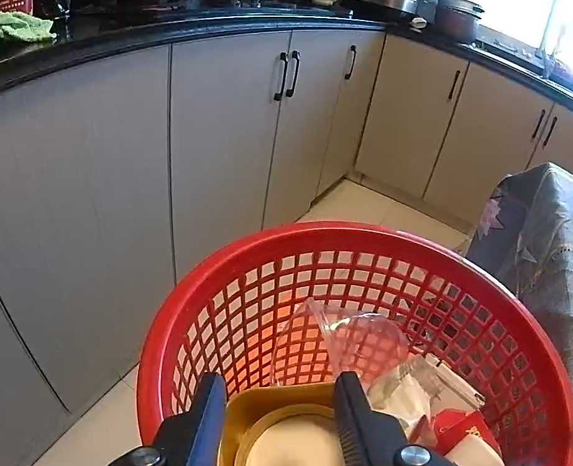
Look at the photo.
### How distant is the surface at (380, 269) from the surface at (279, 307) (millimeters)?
68 millimeters

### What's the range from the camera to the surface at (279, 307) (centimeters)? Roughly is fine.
23 centimeters

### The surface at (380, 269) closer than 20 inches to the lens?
Yes

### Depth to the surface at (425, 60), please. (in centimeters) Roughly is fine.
136 centimeters

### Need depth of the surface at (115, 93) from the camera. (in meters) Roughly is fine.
0.51 meters

